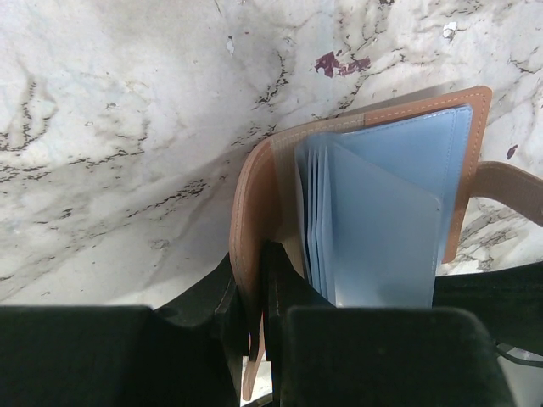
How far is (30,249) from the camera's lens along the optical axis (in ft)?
0.380

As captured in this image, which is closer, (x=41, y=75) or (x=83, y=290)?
(x=41, y=75)

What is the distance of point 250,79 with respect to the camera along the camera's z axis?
4.68 inches

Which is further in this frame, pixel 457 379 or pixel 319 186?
pixel 319 186

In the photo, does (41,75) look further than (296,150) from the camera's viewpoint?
No

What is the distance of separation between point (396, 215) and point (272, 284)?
6.5 cm

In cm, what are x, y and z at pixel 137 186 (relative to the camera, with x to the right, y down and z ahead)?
(-5.0, -0.8, 12.1)

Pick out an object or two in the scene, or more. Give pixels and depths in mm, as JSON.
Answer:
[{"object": "holder", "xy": [382, 195], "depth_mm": 133}, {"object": "tabletop", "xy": [127, 127], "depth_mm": 110}]

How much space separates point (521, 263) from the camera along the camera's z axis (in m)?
0.301

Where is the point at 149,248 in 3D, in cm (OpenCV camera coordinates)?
(-5.1, 1.7, 13.5)

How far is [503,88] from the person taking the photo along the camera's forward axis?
0.577ft

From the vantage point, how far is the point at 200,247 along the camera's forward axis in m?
0.145

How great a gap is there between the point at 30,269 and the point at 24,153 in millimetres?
45

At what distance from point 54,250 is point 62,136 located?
0.043 metres

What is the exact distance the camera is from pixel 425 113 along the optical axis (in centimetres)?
14.2

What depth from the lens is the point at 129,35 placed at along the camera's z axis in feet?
0.320

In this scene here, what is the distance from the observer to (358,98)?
0.141 meters

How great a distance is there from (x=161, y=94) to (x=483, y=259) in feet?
0.885
